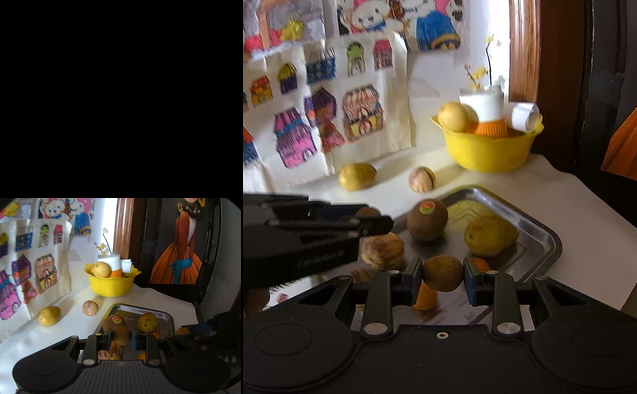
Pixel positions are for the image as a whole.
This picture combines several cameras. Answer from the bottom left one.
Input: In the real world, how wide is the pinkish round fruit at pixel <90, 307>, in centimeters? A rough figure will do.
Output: Approx. 5 centimeters.
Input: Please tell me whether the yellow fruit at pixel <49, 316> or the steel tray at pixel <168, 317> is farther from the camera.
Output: The steel tray.
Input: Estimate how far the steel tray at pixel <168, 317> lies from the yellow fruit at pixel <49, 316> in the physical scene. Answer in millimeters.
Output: Approx. 351 millimeters.
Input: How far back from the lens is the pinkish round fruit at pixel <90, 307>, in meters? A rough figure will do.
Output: Approx. 0.32 meters.
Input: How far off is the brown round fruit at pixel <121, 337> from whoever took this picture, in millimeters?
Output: Approx. 136 millimeters.
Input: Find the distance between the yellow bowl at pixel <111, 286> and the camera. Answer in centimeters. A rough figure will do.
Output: Approx. 37 centimeters.
